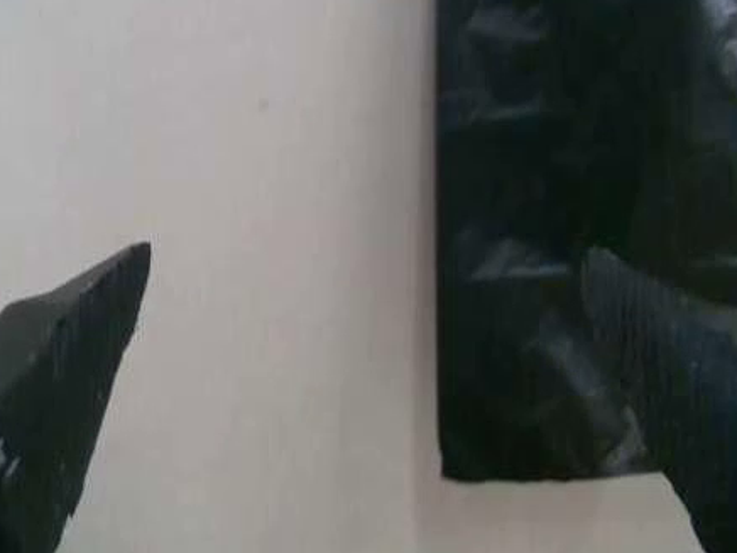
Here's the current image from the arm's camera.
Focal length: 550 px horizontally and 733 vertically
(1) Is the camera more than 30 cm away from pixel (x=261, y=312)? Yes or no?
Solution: Yes.
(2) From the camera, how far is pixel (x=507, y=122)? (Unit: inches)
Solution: 16.8
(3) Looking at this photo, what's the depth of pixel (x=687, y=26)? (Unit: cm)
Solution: 42.7
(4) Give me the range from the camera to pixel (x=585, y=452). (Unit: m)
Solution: 0.466
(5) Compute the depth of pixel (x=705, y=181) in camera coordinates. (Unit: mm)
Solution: 450
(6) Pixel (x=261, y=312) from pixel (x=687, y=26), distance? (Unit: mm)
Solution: 386
